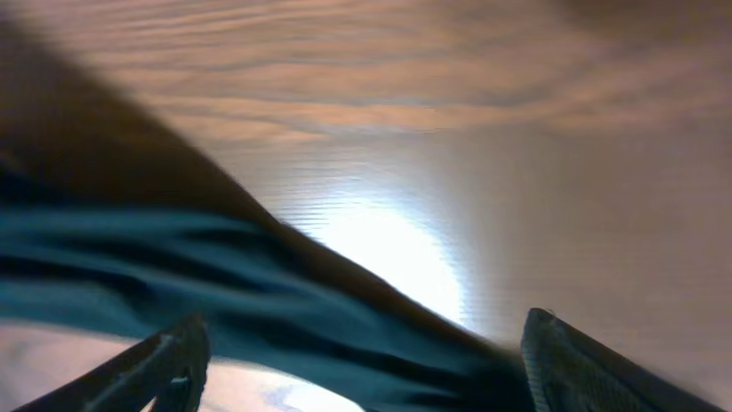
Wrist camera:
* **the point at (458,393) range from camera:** 281 mm
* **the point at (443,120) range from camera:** 237 mm
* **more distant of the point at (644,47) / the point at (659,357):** the point at (659,357)
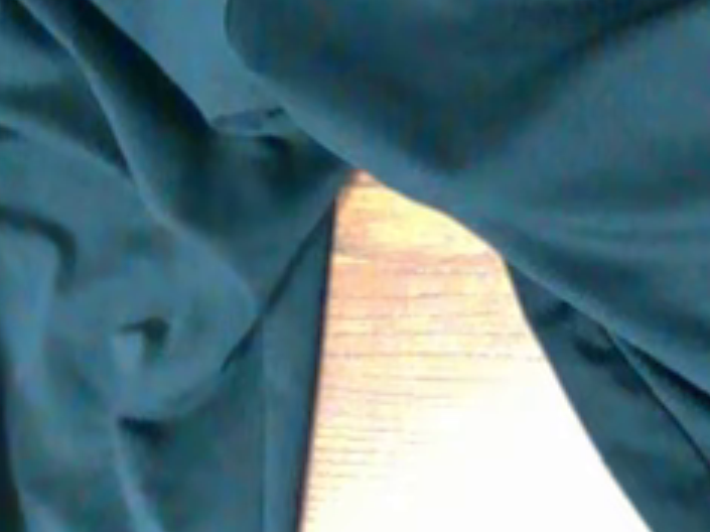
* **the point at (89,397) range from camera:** 338 mm
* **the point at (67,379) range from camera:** 343 mm
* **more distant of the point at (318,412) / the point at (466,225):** the point at (318,412)
